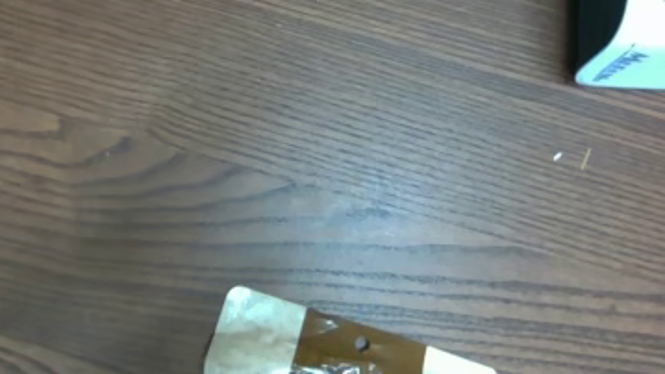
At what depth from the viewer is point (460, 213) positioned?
0.346 m

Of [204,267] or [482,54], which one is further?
[482,54]

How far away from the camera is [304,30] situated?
0.342 metres

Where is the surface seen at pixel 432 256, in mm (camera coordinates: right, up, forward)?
(54, -39, 341)

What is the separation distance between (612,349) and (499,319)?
0.067 meters

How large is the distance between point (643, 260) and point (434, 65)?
162mm

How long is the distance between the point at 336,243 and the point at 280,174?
4.8 cm

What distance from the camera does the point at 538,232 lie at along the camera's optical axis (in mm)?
352

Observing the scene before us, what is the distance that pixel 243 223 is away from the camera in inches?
12.82

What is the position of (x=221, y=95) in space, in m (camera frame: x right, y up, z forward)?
(-0.062, 0.051, 0.331)

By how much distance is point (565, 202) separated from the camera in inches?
14.05

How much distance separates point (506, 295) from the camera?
13.62 inches

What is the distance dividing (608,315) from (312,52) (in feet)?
0.730

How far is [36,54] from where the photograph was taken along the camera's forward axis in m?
0.316

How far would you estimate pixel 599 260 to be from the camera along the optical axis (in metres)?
0.357

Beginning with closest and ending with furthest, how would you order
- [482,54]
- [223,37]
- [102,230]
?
1. [102,230]
2. [223,37]
3. [482,54]

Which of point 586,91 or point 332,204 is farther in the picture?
point 586,91

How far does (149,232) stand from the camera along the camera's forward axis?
31.7 centimetres

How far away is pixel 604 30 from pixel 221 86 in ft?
0.649

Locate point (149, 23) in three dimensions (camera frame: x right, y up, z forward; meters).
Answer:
(-0.102, 0.091, 0.328)

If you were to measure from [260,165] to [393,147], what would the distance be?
75 millimetres

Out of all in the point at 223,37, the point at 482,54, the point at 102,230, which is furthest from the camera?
the point at 482,54

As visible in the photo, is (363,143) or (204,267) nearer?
(204,267)
